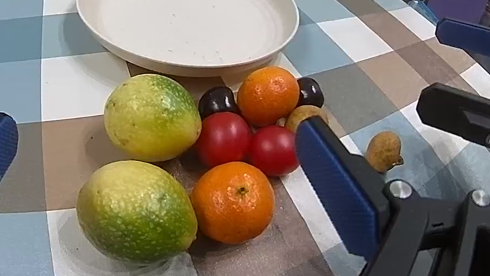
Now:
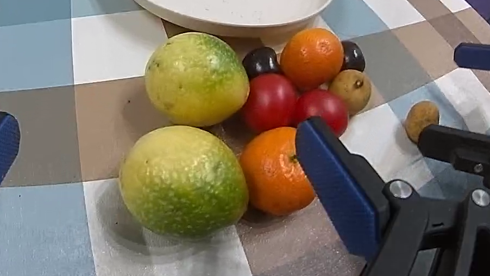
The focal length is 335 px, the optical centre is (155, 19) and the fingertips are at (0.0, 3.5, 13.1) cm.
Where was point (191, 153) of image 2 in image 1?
[138, 185]
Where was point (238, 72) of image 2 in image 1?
[189, 111]
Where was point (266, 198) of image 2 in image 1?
[215, 228]
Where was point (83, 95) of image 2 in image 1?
[49, 131]
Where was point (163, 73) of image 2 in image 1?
[119, 112]
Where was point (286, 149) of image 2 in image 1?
[234, 182]
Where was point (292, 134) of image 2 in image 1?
[241, 168]
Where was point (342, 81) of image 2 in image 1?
[297, 117]
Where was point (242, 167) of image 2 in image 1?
[191, 199]
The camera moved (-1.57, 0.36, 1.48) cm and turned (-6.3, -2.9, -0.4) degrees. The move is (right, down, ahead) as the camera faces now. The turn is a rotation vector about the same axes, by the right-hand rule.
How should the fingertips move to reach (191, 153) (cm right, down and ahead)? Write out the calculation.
In image 1: (138, 185)
Lens distortion: too large to triangulate
Estimated depth ≈ 12.8 cm
Right of the camera ≈ 1.5 cm
Down from the camera ≈ 5.4 cm
From the fingertips = (right, down, depth) - fingertips = (1.5, 5.4, 12.8) - (0.0, 3.5, 13.1) = (1.5, 1.9, -0.3) cm
If I closed now, would that point be between the fingertips? no
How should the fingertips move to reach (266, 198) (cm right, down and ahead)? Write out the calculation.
In image 1: (215, 228)
Lens distortion: too large to triangulate
Estimated depth ≈ 13.6 cm
Right of the camera ≈ 5.2 cm
Down from the camera ≈ 8.5 cm
From the fingertips = (right, down, depth) - fingertips = (5.2, 8.5, 13.6) - (0.0, 3.5, 13.1) = (5.2, 5.0, 0.5) cm
If I closed now, would that point be between the fingertips? no
